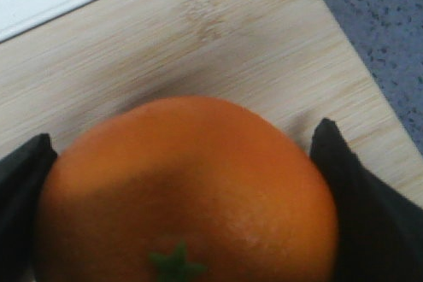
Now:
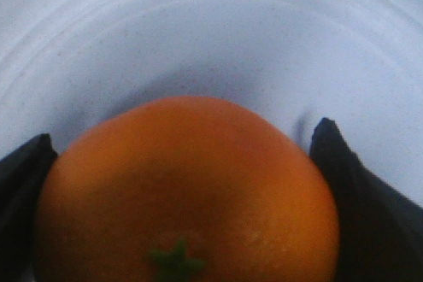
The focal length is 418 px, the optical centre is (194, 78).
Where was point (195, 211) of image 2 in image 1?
moved
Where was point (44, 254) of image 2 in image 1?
on the gripper
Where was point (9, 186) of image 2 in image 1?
on the gripper
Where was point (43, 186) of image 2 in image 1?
on the gripper
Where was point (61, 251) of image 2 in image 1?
on the gripper
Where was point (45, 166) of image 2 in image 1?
on the gripper
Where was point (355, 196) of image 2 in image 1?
on the gripper
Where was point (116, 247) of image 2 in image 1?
on the gripper
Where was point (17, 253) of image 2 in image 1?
on the gripper
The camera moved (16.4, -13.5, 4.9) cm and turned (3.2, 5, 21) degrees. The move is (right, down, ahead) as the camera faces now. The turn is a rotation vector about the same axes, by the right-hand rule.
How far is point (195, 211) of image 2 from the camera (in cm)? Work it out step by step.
Same point in image 1: it moved, so can't triangulate
Estimated depth ≈ 8.0 cm
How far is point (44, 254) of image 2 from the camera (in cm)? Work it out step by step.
Same point in image 1: it moves with the camera, so can't triangulate
Estimated depth ≈ 8.6 cm
